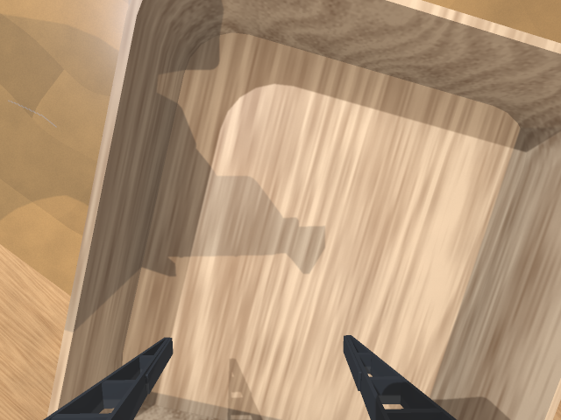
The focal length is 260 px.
Q: Relative to the camera, is point [364, 408] nearer than point [514, 340]?
A: No
Q: The bin at [323, 211] is how far from point [227, 4], in inches? No need to be exact.
A: Approximately 5 in
Q: distance from camera to the bin at [323, 211], in inches? No need to be exact.
A: Approximately 7 in
Q: Which is more close to camera, point [390, 239] or point [227, 4]?
A: Point [227, 4]
Q: Guess how far point [454, 206] is from the lens. Answer in inches. No need to be exact.
A: Approximately 7 in
Q: What's the range from the camera to point [70, 255], in inches? No need to be exact.
A: Approximately 7 in
